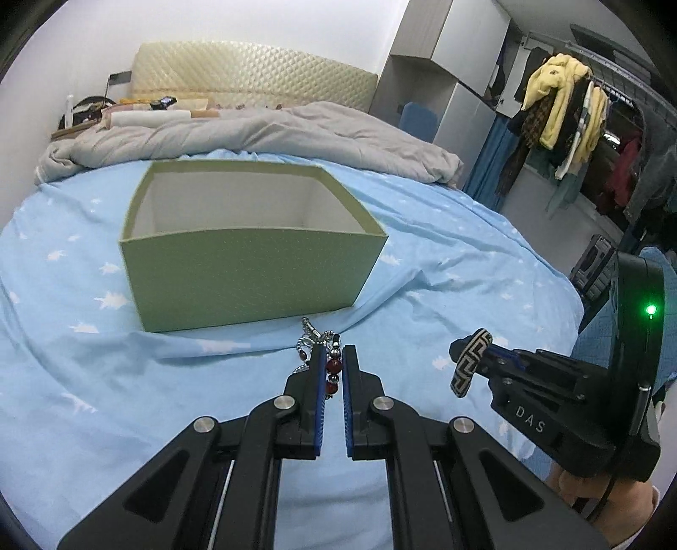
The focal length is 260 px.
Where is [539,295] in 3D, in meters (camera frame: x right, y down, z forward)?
(0.530, 0.029, 0.516)

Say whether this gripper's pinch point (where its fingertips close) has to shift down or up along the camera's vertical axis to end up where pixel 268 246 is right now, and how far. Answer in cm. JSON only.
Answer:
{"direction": "up", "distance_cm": 6.6}

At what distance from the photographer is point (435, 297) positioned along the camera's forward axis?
1.273ft

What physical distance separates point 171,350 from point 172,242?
95 millimetres

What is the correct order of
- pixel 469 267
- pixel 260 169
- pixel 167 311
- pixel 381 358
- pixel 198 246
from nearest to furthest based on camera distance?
pixel 198 246 → pixel 167 311 → pixel 381 358 → pixel 260 169 → pixel 469 267

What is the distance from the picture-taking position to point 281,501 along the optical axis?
0.136 meters

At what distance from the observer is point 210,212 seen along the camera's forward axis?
0.332 meters

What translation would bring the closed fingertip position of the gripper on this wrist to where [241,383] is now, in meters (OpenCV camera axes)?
(-0.079, 0.051, 0.075)

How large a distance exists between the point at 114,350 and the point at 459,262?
1.874 ft

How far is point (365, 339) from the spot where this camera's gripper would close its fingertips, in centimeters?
15.9

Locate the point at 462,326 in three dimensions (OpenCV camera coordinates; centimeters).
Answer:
(18.1, 5.9, 33.2)

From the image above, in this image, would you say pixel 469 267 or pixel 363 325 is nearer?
pixel 363 325

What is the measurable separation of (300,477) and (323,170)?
369mm

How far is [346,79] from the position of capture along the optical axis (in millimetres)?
1508

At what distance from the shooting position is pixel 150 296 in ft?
0.593

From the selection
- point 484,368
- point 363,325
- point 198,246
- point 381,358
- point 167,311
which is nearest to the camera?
point 484,368

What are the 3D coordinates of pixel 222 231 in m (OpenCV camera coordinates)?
(-0.082, -0.040, 0.180)

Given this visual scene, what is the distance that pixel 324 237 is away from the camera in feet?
0.741

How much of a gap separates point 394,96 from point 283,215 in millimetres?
2101

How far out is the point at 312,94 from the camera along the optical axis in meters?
1.502

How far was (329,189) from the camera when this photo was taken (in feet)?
1.141

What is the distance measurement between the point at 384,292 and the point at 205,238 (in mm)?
225

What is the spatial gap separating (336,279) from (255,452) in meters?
0.221

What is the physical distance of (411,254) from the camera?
46.7 centimetres

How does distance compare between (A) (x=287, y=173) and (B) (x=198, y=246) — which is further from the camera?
(A) (x=287, y=173)

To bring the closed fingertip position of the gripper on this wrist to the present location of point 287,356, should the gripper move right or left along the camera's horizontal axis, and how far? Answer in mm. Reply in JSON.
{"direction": "left", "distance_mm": 43}

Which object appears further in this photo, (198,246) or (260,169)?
(260,169)
